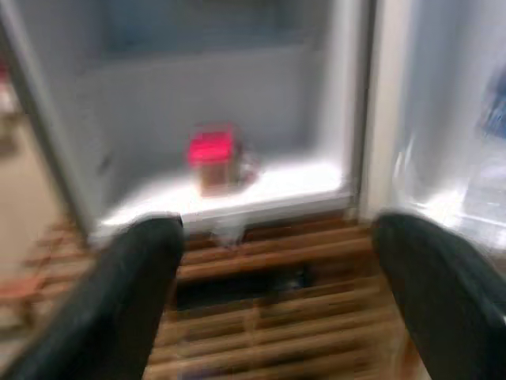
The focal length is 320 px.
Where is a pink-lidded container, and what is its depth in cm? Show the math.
Pixel: (213, 157)
Opposite edges: (189, 162), (237, 157)
Size in the image = sqrt((237 - 189)^2 + (162 - 157)^2) = 48 px
True size: about 6.7 cm
Distance from the camera = focal length * true size / size in the image = 320 * 6.7 / 48 = 44.7 cm
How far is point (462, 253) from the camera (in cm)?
6.8
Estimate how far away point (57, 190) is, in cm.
38.5
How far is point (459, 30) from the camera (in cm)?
25.2
